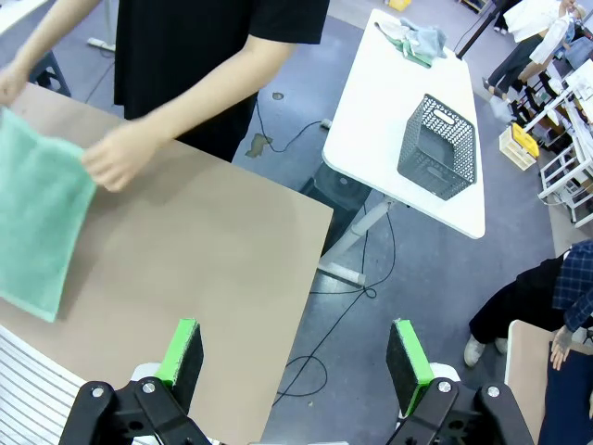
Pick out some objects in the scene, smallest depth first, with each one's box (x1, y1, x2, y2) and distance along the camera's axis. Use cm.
white table: [0, 85, 332, 445]; 72.4 cm
navy blue cloth: [552, 240, 593, 332]; 97.5 cm
white table: [505, 321, 593, 443]; 98.9 cm
dark gray plastic basket: [397, 95, 476, 200]; 109.7 cm
white table: [320, 9, 485, 286]; 114.4 cm
light blue cloth: [400, 18, 447, 60]; 130.3 cm
white table: [87, 0, 116, 52]; 193.2 cm
white metal rack: [524, 60, 593, 227]; 251.4 cm
yellow and white crate: [499, 123, 539, 171]; 271.2 cm

